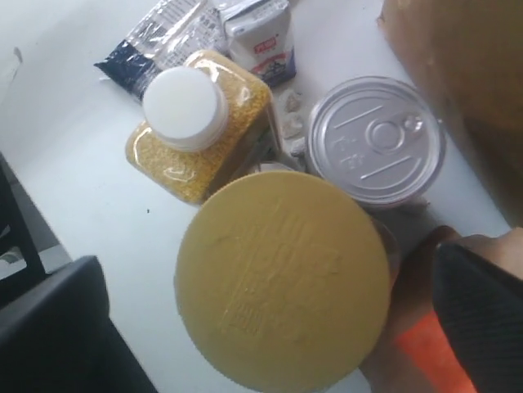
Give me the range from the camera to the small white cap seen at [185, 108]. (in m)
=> 0.191 meters.
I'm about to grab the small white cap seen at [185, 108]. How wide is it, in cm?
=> 4.3 centimeters.
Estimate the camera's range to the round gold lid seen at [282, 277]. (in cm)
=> 17.0 centimeters.
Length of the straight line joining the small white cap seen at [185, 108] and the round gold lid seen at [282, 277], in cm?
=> 9.0 centimeters.
